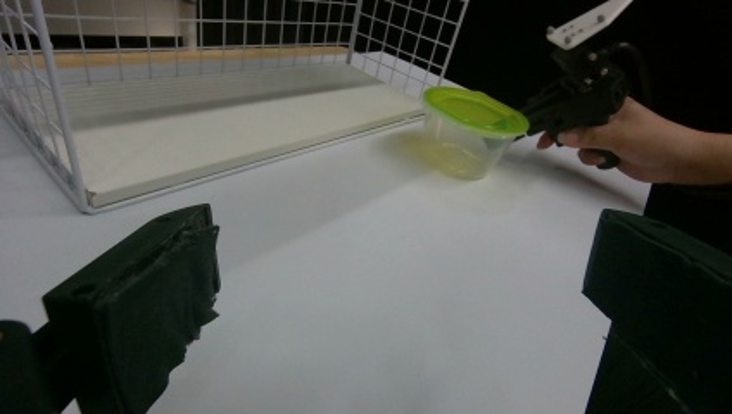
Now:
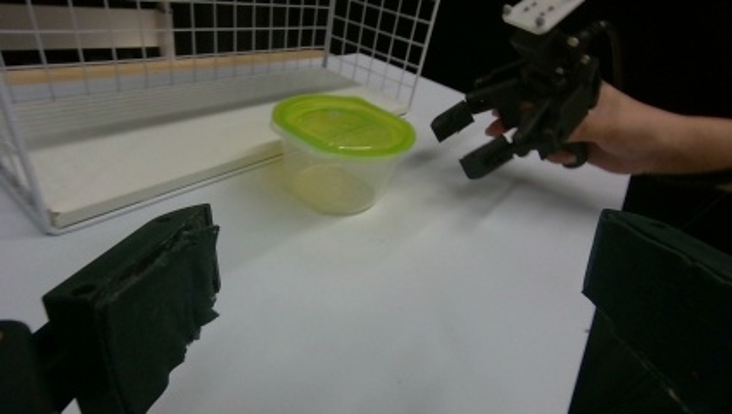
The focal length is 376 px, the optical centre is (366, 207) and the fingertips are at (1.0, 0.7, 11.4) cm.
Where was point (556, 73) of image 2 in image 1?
[585, 82]
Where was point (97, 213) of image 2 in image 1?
[130, 195]
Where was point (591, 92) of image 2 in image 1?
[612, 99]
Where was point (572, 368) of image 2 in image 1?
[588, 372]
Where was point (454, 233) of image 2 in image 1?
[478, 229]
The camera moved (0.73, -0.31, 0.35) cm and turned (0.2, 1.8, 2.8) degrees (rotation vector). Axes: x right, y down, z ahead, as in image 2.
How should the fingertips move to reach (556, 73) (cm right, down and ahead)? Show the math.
In image 1: (585, 82)
Lens distortion: small
Corrected for the turn = (585, 82) rotated by (-0.2, -1.8, -2.8) degrees = (563, 76)
Shift in x = 563 - 556 = 7 px, too small to triangulate
Estimated depth ≈ 29.8 cm
Right of the camera ≈ 15.2 cm
Down from the camera ≈ -10.7 cm
Offset = (right, down, depth) - fingertips = (15.2, -10.7, 29.8) - (1.0, 0.7, 11.4) = (14.2, -11.4, 18.4) cm
Would closing now pinch that exact spot? no
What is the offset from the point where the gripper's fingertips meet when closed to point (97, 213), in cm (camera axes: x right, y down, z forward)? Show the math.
In image 1: (130, 195)
Lens distortion: small
Corrected for the turn = (130, 195) rotated by (-0.2, -1.8, -2.8) degrees = (113, 208)
Shift in x = 113 - 97 = 16 px
Pixels from centre = 113 - 366 = -253 px
Depth = (focal length × move right - pixels from centre × move ahead) / shift = (376 × 0.73 - (-253) × 0.35) / 16 = (274.48 - (-88.55)) / 16 = 363.03 / 16 = 22.7 cm
Right of the camera = (x - centre x) × depth / focal length = (97 - 366) × 22.7 / 376 = -16.2 cm
Down from the camera = (y - centre y) × depth / focal length = (213 - 207) × 22.7 / 376 = 0.4 cm
Offset = (right, down, depth) - fingertips = (-16.2, 0.4, 22.7) - (1.0, 0.7, 11.4) = (-17.2, -0.3, 11.3) cm
Would closing now pinch that exact spot? no
